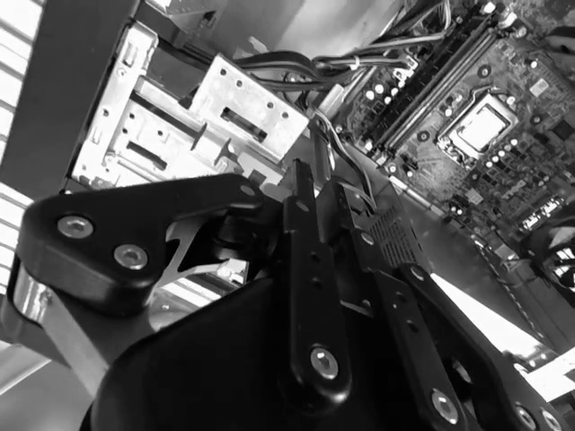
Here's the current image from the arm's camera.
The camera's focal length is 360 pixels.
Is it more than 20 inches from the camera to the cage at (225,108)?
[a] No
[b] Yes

[a]

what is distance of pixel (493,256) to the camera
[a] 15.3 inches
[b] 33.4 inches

[a]

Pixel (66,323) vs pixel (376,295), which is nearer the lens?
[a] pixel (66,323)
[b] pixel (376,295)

[a]

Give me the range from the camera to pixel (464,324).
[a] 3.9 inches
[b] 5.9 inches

[a]

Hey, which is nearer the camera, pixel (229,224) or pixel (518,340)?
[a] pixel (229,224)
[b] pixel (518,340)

[a]

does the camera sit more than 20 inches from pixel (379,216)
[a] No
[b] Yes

[a]

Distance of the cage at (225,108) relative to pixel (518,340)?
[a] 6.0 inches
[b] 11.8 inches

[b]

